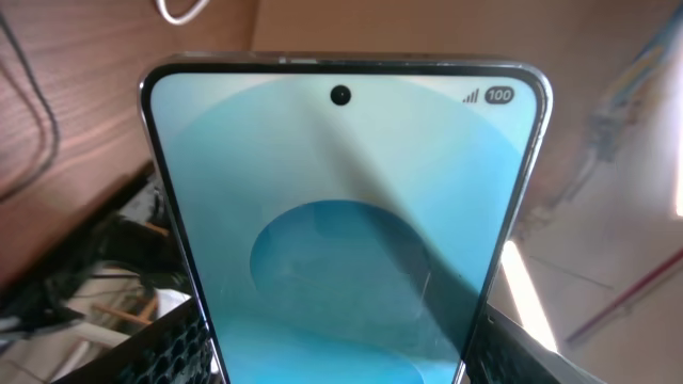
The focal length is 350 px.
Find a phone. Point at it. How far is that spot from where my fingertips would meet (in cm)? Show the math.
Where the fingertips would meet: pixel (338, 315), depth ≈ 9.5 cm
Phone: pixel (345, 161), depth ≈ 6.7 cm
Forward = object depth - fingertip depth = 6.7 - 9.5 = -2.8 cm
Right of the fingertips ≈ 0.2 cm
Down from the fingertips ≈ -4.0 cm
Straight-line distance = √(forward² + right² + down²) = √((-2.8)² + 0.2² + (-4.0)²) = 4.9 cm
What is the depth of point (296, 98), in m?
0.061
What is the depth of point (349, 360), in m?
0.095
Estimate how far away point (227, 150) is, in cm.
6.7
